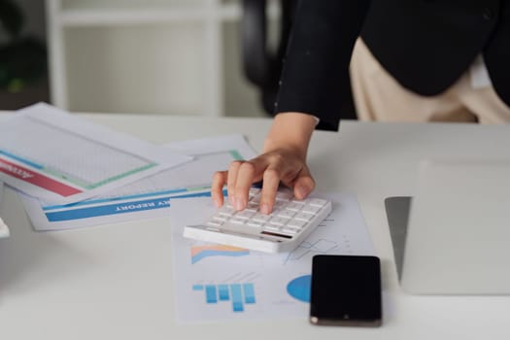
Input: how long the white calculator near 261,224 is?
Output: 0.17 metres.
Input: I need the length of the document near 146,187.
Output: 0.28 metres.
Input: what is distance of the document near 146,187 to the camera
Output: 1.55 metres.
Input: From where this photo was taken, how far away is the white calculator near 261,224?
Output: 1.41 metres.
